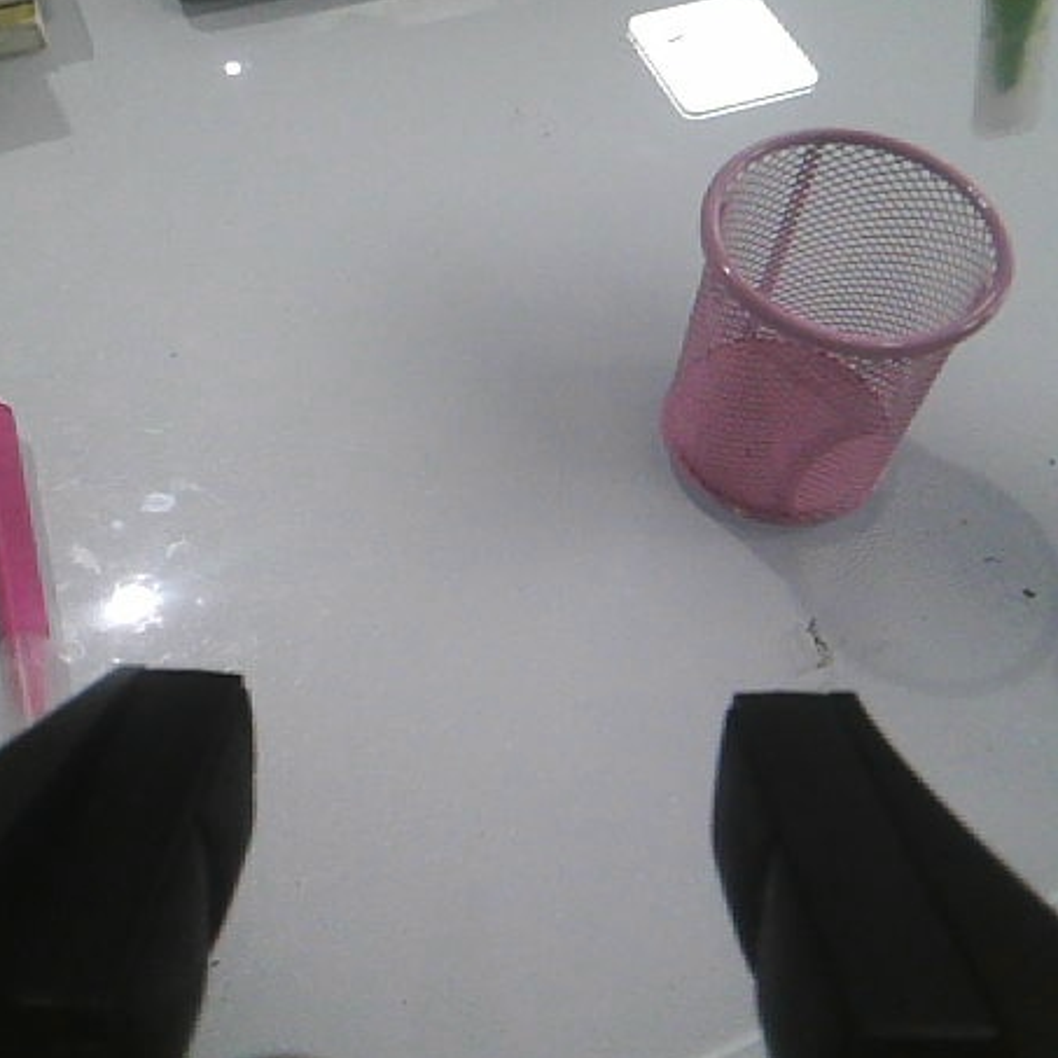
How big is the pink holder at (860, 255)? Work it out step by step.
True size: about 12.5 cm
Edge pixels: (693, 480), (920, 151)
Size in the image = sqrt((920 - 693)^2 + (480 - 151)^2) = 400 px
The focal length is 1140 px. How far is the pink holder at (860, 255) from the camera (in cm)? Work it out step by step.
Distance from the camera = focal length * true size / size in the image = 1140 * 12.5 / 400 = 35.6 cm
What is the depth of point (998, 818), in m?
0.342
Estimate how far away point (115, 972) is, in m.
0.076
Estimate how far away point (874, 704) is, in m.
0.360
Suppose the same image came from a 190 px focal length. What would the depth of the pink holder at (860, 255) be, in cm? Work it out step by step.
Distance from the camera = focal length * true size / size in the image = 190 * 12.5 / 400 = 5.9 cm
